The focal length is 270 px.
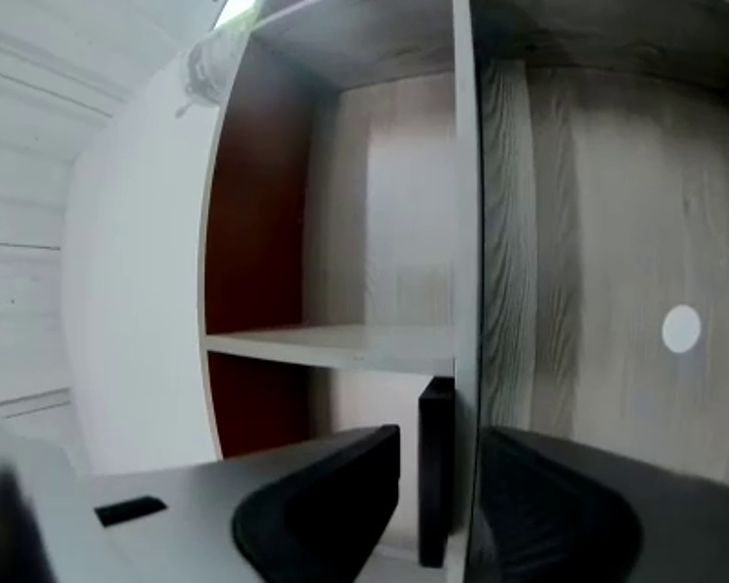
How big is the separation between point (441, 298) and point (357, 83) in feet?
0.941

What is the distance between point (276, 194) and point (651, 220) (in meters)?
0.393

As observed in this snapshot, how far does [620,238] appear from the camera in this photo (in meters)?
0.189

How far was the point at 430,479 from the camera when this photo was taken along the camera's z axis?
12.6 cm

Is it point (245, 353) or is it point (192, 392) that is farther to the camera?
point (192, 392)

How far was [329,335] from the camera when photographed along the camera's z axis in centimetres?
23.0

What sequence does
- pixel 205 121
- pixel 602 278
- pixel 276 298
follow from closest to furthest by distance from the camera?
pixel 602 278, pixel 276 298, pixel 205 121

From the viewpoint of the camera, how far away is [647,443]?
0.166 meters

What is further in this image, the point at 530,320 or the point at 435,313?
the point at 435,313

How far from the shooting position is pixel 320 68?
0.283 m

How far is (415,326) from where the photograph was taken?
0.275 meters

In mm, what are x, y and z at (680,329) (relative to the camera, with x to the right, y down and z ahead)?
(304, 38, 157)

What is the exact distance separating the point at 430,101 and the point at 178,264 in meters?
0.478

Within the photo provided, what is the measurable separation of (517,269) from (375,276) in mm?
148

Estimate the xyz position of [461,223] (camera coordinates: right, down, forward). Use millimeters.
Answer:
(50, -36, 136)

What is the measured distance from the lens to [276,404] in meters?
0.296

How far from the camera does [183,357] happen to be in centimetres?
47.0

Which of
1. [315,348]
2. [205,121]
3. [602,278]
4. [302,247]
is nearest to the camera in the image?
[315,348]

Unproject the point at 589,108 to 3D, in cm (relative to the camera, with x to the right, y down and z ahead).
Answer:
(22.4, -20.1, 19.7)

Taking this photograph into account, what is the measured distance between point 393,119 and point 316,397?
0.344 meters

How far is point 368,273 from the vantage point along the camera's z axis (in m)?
0.303

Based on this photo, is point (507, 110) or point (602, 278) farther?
point (507, 110)

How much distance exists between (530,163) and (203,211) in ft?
1.002
